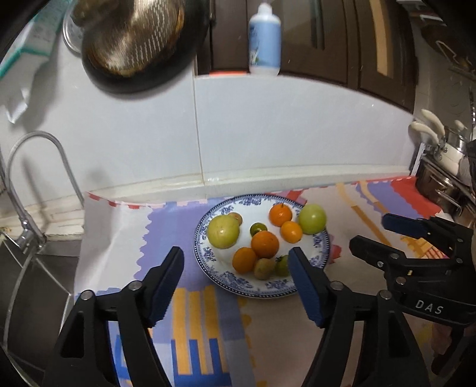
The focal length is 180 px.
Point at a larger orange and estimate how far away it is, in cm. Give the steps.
Location: (265, 243)
Endpoints: (255, 252), (275, 236)
Size in pixels = √((275 - 255)² + (252 - 236)²) = 26 px
Real size ≈ 3.6 cm
Depth = focal length · real size / size in pixels = 180 · 3.6 / 26 = 24.9 cm
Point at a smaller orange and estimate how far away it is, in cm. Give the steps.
Location: (291, 231)
Endpoints: (286, 241), (296, 222)
Size in pixels = √((296 - 286)² + (241 - 222)²) = 21 px
Real size ≈ 3.3 cm
Depth = focal length · real size / size in pixels = 180 · 3.3 / 21 = 28.3 cm
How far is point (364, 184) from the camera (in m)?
0.407
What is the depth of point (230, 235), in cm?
24.9
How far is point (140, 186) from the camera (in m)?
0.342
